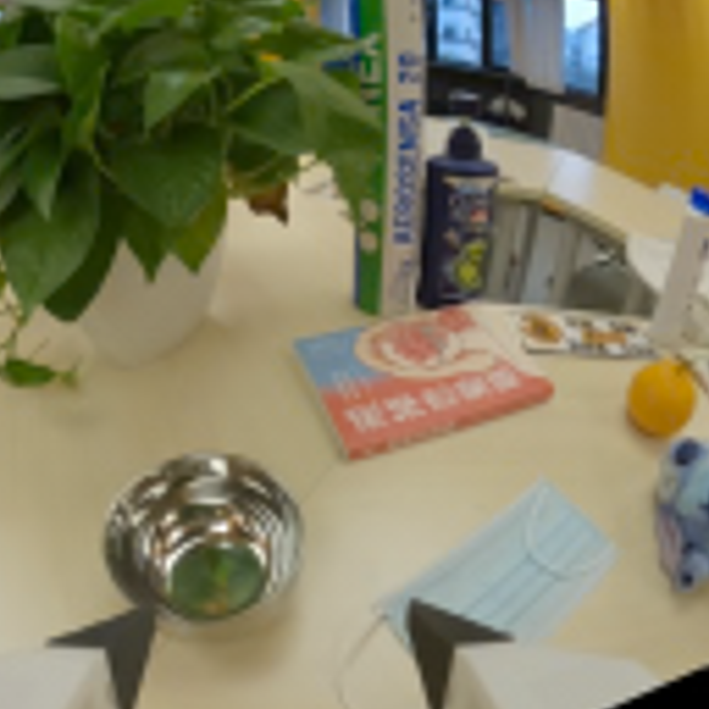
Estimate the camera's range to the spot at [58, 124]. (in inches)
8.8 in
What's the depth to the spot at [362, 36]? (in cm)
36.9 cm
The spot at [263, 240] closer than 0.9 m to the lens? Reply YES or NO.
YES
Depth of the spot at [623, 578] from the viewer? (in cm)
28.0 cm
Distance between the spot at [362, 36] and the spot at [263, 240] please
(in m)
0.363 m
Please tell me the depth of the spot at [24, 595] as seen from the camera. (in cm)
23.6 cm
